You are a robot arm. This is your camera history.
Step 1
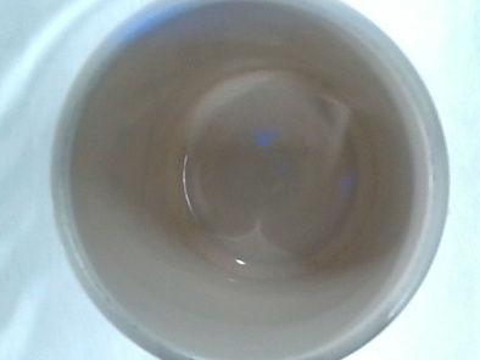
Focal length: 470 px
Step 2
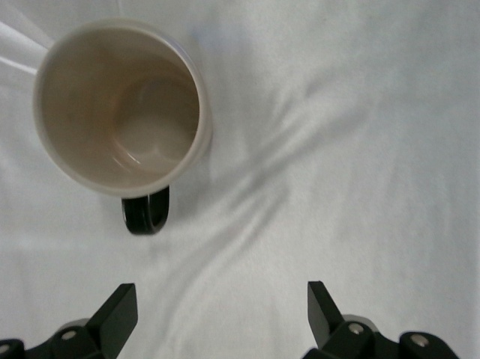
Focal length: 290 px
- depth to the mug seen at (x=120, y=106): 22.7 cm.
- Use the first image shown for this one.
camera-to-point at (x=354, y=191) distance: 18.8 cm.
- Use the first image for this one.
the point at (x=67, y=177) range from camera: 12.8 cm.
